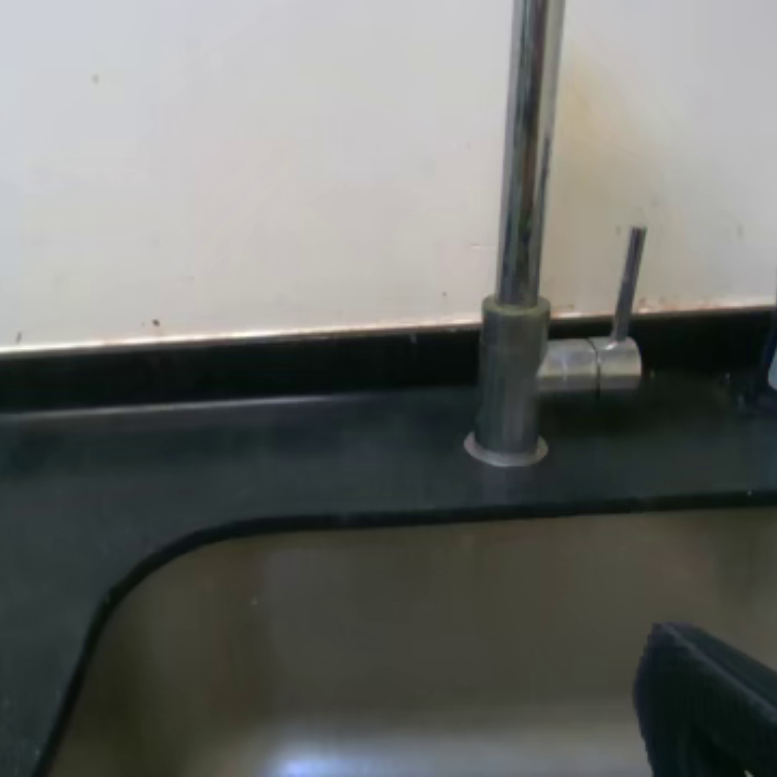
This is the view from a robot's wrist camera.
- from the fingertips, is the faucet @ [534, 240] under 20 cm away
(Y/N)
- N
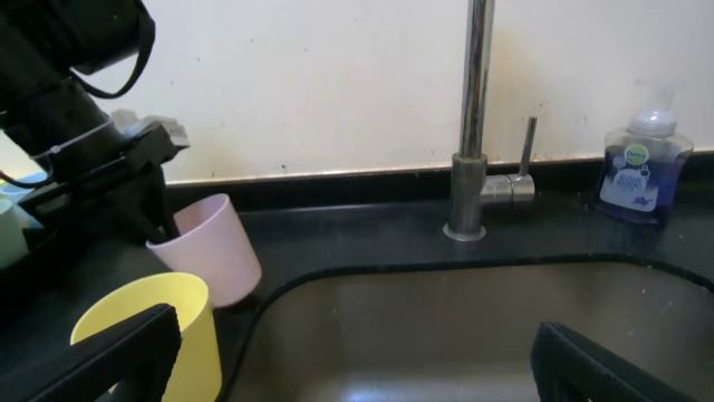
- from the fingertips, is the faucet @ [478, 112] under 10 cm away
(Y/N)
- N
